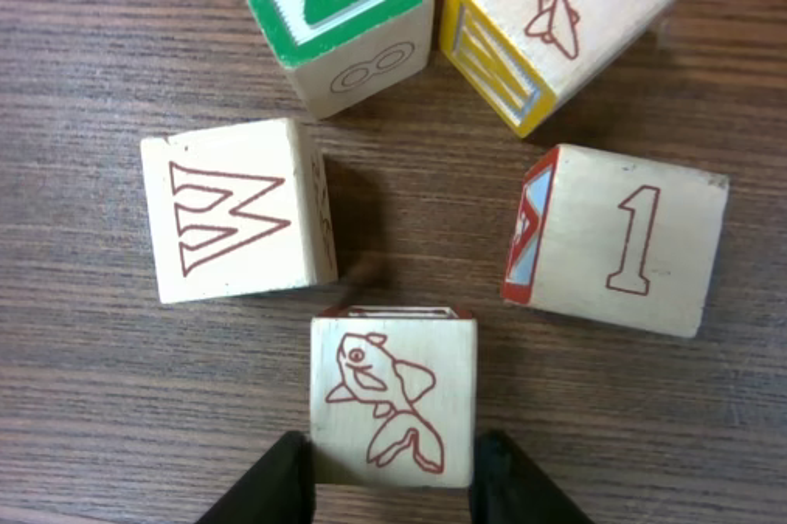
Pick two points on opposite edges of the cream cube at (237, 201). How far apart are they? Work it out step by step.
True span ≈ 2.9 cm
Edge pixels: (227, 127), (249, 291)
Apparent span = √((249 - 227)² + (291 - 127)²) = 165 px
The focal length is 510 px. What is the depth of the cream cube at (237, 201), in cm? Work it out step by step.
Distance = focal length × true span / apparent span = 510 × 2.9 / 165 = 9.0 cm
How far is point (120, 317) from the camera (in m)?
0.122
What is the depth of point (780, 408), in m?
0.117
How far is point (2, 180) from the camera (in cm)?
12.2
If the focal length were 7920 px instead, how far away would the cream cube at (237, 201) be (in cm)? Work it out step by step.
Distance = focal length × true span / apparent span = 7920 × 2.9 / 165 = 139.2 cm
